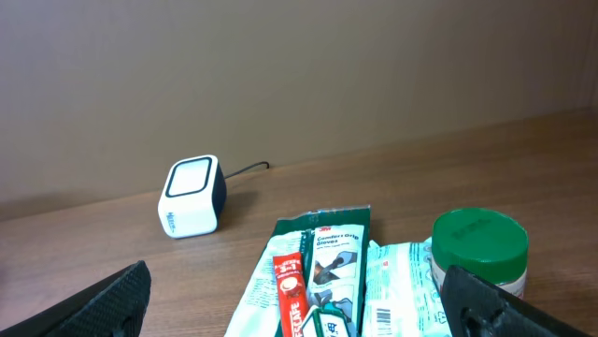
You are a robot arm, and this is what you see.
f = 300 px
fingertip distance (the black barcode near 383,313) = 0.203 metres.
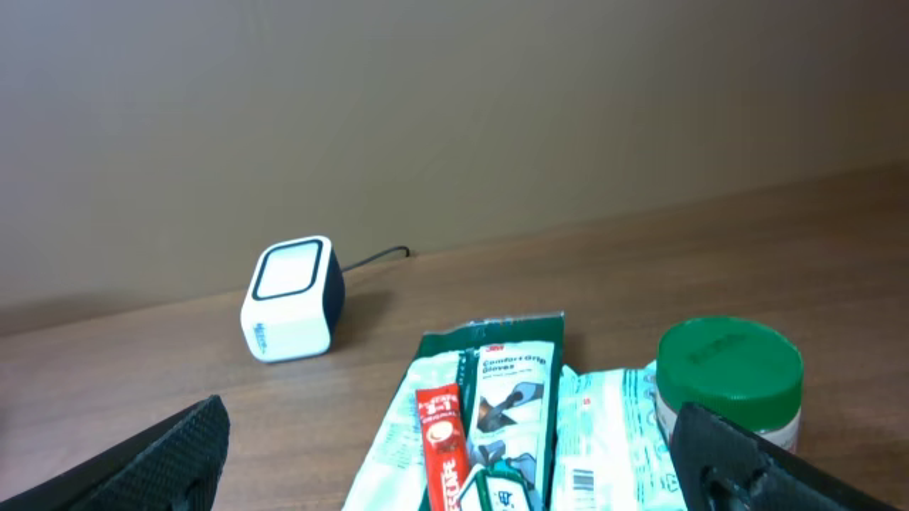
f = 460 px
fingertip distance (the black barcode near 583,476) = 0.203 metres.
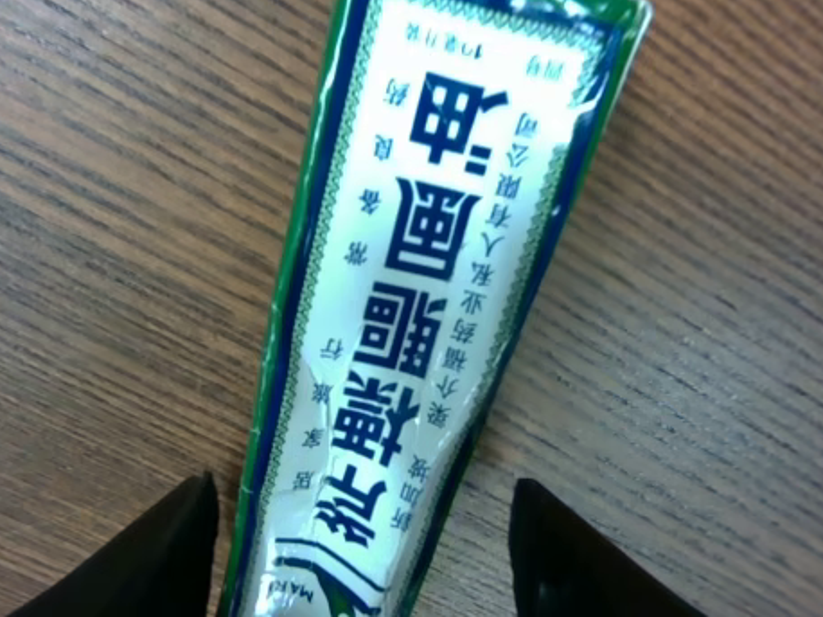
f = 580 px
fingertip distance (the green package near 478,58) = 0.070 metres.
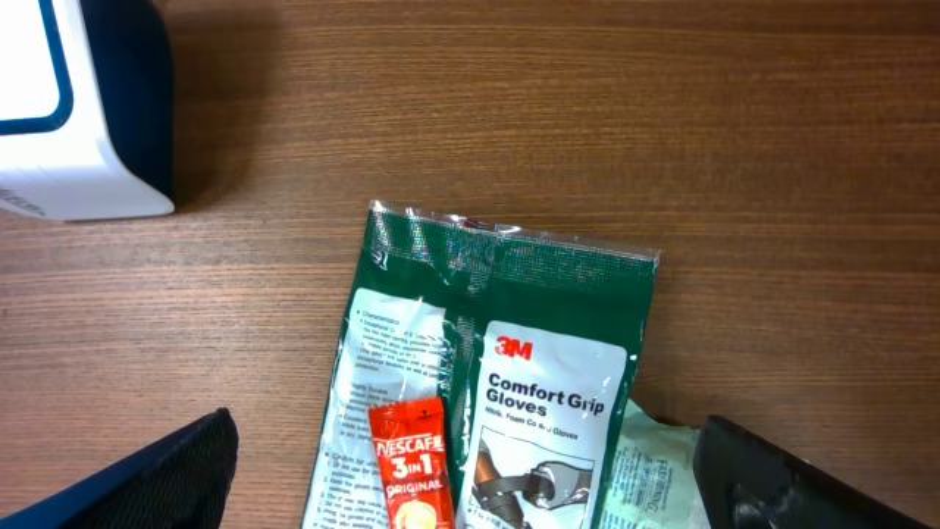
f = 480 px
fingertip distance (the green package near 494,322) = 0.117 metres.
